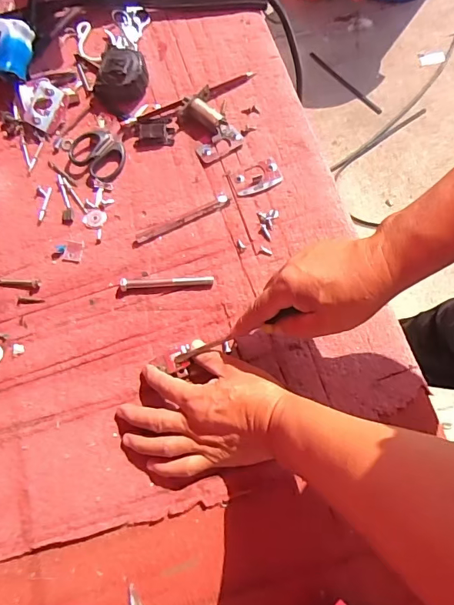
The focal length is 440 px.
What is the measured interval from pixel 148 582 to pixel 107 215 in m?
0.377

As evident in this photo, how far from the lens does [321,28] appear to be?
1.430m

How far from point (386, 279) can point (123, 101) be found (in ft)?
1.323

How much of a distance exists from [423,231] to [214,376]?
0.742 feet

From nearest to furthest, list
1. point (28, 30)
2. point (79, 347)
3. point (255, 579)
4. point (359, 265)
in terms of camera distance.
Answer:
1. point (359, 265)
2. point (255, 579)
3. point (79, 347)
4. point (28, 30)

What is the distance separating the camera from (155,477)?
0.426 m

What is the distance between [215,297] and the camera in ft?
1.554

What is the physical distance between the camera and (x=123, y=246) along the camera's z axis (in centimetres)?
49.5

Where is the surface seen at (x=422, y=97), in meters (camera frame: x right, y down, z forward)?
(0.592, -0.620, 1.332)

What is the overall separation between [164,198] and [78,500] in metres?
0.330

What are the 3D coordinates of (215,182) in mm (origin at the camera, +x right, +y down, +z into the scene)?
(-13, -140, 512)

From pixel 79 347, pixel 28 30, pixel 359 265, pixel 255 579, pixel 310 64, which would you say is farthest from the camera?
pixel 310 64

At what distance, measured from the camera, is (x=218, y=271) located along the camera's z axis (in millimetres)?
480

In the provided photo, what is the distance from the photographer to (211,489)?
41.8 centimetres

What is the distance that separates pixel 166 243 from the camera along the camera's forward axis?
49.4cm

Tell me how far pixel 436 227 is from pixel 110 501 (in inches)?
14.65

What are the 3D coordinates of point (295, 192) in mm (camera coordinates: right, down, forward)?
(78, -126, 504)

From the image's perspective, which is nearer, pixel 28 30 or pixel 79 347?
pixel 79 347

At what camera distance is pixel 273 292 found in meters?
0.370

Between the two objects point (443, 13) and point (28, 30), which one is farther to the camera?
point (443, 13)

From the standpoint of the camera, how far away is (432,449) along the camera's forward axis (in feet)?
0.846

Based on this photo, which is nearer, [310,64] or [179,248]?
[179,248]

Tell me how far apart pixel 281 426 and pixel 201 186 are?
0.952 ft
